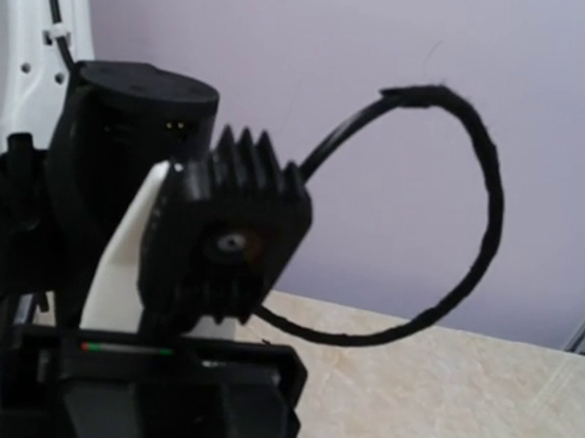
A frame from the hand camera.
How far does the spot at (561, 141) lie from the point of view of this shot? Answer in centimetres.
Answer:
That's 74.7 centimetres.
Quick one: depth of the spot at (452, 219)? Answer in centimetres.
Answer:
78.5 centimetres or so.
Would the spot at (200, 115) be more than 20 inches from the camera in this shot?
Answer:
No
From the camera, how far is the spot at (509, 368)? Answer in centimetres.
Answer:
That's 78.2 centimetres.
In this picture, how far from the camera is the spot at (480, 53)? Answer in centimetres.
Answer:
67.4 centimetres, roughly.
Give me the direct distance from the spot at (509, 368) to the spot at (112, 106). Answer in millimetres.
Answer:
roughly 673 millimetres
